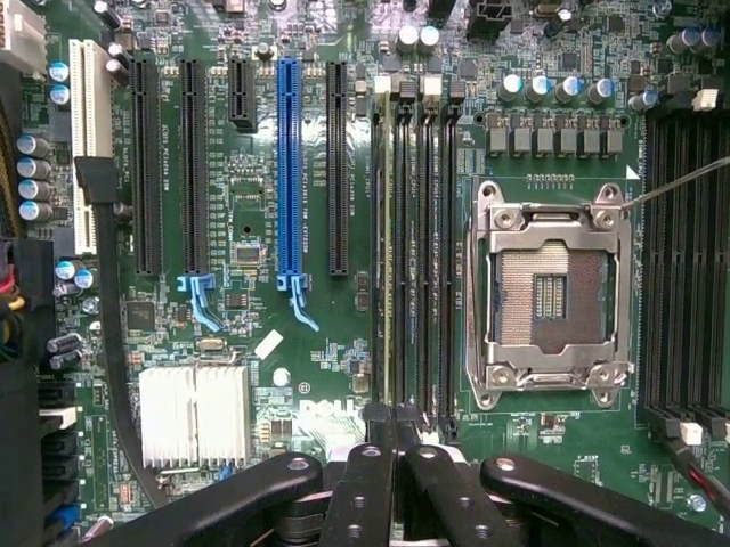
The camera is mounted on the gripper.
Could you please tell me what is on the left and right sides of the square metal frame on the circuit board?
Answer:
There are long black memory slots on both sides of the square metal frame.
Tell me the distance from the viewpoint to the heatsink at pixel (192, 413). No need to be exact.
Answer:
Depth: 7 in.
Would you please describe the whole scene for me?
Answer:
This is a view looking onto a green computer motherboard with expansion slots, memory slots, a metal-framed processor socket and a finned heatsink. A black gripper reaches in from the bottom edge, and some cables and dark parts are visible along the sides.
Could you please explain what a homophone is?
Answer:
A homophone is a word that sounds the same as another word but has a different meaning, such as "pair" and "pear".
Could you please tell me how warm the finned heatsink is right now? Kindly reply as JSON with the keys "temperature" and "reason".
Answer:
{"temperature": null, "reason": "The photo can't show how warm the heatsink is, so I can't tell."}
